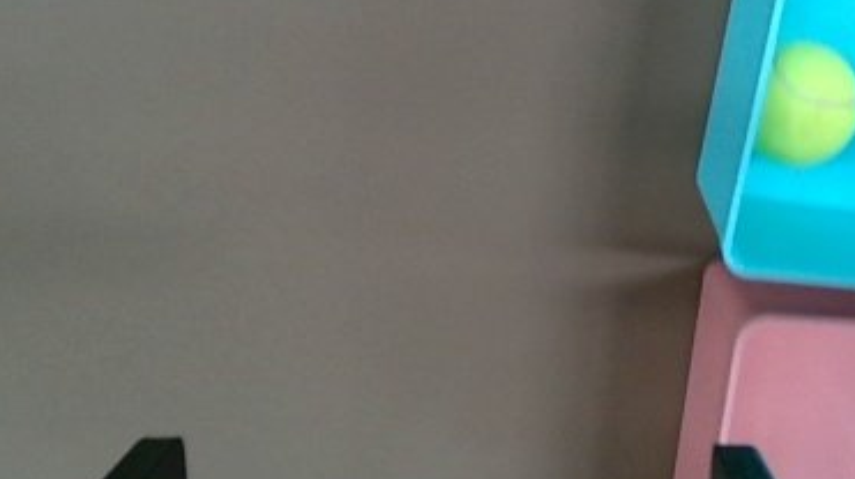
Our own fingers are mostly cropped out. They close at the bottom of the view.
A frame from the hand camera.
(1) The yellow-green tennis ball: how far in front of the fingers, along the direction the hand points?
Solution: approximately 11.8 inches
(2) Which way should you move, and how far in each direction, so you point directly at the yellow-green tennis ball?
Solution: 6.6 inches to the right; 1.9 inches up
